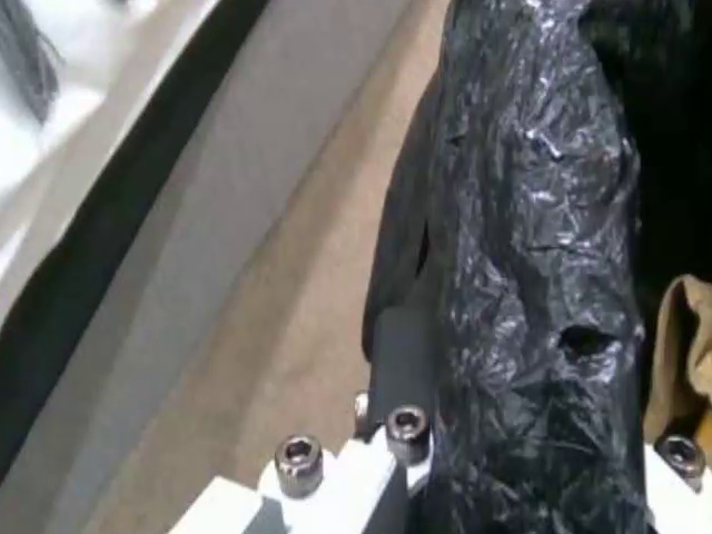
Q1. How far off is point (208, 8) from whoever took this picture? Reply in plain English.
A1. Estimated at 0.404 m.

Q2. Quick one: point (102, 35) or point (97, 317), which is farther out from the camera? Reply in plain English.
A2. Point (97, 317), I'd say.

Q3. So is point (186, 266) further from the camera than 0.3 m, would you say? Yes or no?
A3. Yes.

Q4. Given point (263, 249) and point (234, 109), return the one farther from the camera. Reply in plain English.
A4. Point (263, 249).

Q5. distance from camera to point (58, 413)? Reply in plain English.
A5. 0.482 m or so.

